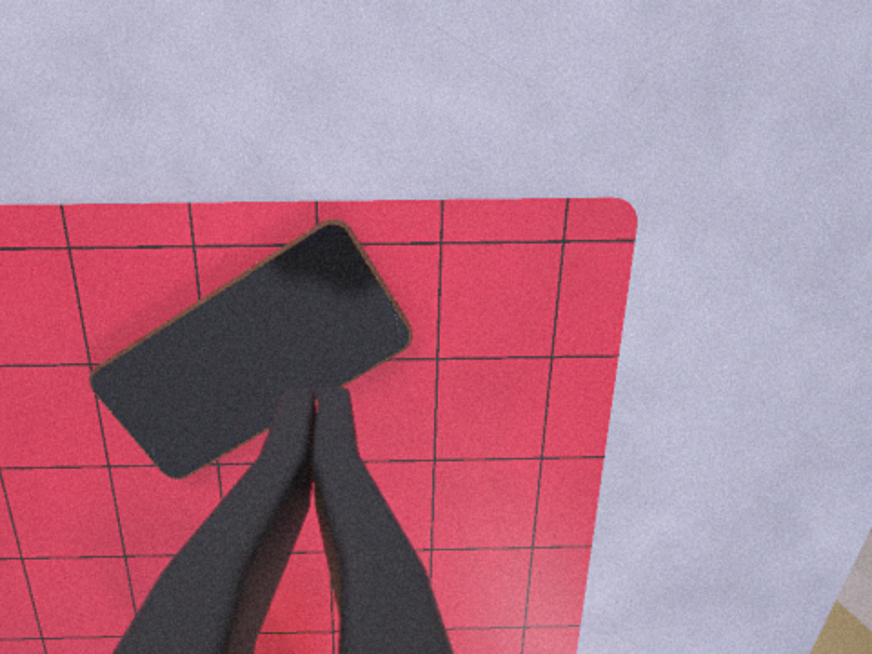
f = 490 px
The lateral offset of the phone from the gripper fingertips is 40 mm to the left.
Projected onto the approach axis, the distance from the fingertips to the phone comes to 112 mm.
You point straight at the spot at pixel (271,640) after moving 43 mm to the left and 226 mm down.
The separation between the fingertips and the spot at pixel (791,220) measures 252 mm.
From the fingertips, the distance to the spot at pixel (774,287) comes to 249 mm.
